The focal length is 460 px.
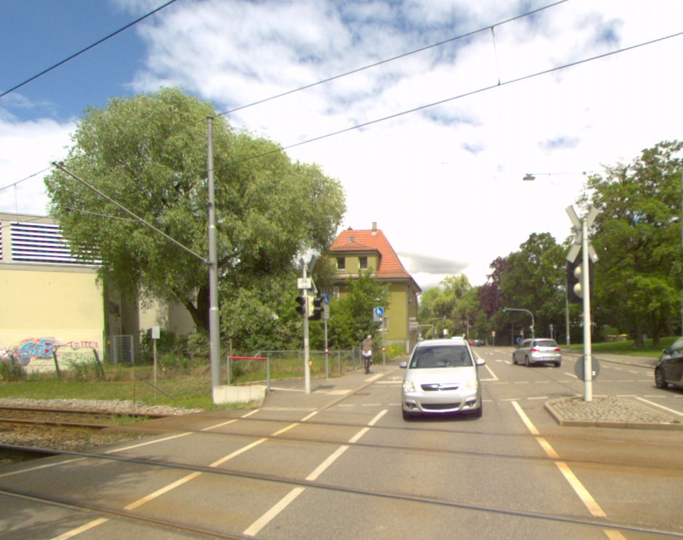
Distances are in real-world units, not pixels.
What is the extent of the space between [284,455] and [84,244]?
85.8ft

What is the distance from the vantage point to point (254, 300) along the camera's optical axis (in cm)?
2995

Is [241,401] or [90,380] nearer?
[241,401]

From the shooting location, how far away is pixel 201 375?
2055 centimetres

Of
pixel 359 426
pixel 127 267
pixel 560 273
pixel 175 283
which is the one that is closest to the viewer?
pixel 359 426

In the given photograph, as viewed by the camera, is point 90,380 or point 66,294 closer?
point 90,380

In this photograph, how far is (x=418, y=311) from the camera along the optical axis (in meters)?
49.4

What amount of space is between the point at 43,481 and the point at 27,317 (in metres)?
31.2

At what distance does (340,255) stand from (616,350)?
24.9m

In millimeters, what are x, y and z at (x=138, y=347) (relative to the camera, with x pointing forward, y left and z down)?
(33321, 12543, 5307)

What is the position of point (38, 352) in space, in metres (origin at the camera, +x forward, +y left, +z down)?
(33.98, 18.37, 5.63)

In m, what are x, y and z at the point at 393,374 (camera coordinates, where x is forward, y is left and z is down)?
(20.54, -2.42, 4.72)

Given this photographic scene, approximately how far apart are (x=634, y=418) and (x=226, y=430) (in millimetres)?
8025

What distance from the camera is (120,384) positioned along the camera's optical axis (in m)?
22.7

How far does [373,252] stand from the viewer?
42.4m

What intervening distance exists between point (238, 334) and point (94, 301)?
1095 cm

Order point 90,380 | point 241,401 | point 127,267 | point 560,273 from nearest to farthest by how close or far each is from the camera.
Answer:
point 241,401, point 90,380, point 127,267, point 560,273

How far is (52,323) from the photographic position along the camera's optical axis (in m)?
34.4

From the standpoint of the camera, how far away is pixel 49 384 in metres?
25.3

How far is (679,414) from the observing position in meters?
6.12

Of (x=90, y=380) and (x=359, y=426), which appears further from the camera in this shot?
(x=90, y=380)

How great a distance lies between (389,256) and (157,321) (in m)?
19.9

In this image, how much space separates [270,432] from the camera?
942 cm
